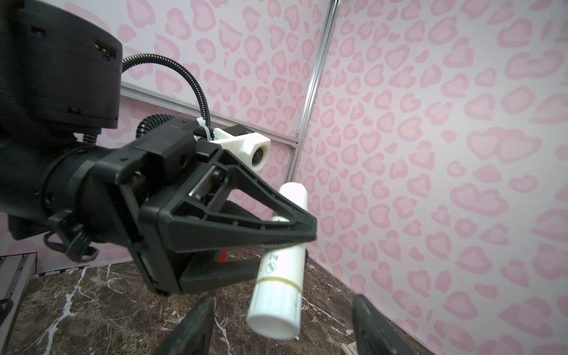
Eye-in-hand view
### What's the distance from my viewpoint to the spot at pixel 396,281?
0.589 m.

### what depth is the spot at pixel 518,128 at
0.456 m.

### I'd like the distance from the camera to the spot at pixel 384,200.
0.638 m.

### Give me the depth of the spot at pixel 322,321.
0.488 m.

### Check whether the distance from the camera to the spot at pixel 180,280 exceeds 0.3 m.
Nope.

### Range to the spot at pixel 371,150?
0.684 m.

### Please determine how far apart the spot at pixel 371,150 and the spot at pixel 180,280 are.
0.689 m.

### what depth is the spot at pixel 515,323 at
0.426 m.

